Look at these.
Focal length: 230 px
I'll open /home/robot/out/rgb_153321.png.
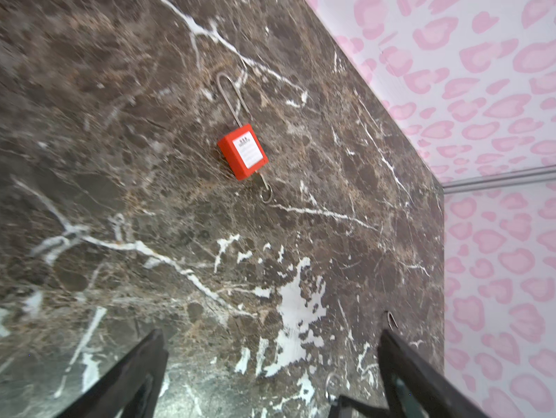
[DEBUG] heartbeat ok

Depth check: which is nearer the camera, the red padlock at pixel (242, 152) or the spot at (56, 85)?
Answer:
the spot at (56, 85)
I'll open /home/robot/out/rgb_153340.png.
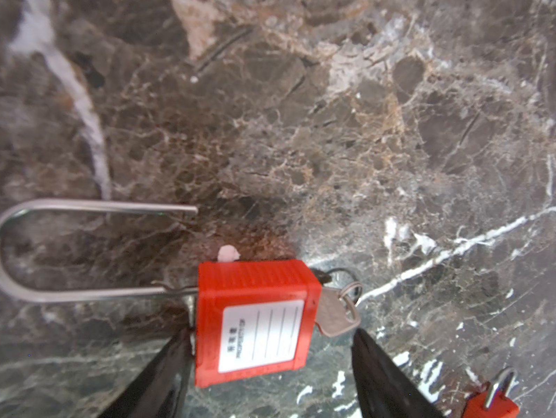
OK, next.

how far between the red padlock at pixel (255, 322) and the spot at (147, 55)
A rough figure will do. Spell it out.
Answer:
three inches
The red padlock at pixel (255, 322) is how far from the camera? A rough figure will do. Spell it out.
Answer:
three inches
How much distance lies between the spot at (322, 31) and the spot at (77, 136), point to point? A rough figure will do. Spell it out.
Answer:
three inches
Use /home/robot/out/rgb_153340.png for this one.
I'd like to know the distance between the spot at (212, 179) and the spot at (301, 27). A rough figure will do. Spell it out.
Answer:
two inches
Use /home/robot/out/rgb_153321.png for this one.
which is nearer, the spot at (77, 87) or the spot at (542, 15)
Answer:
the spot at (77, 87)
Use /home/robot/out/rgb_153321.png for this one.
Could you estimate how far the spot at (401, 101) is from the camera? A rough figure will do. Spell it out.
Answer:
twenty-three inches
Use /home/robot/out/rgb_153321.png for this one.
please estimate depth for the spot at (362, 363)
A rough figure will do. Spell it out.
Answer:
sixteen inches
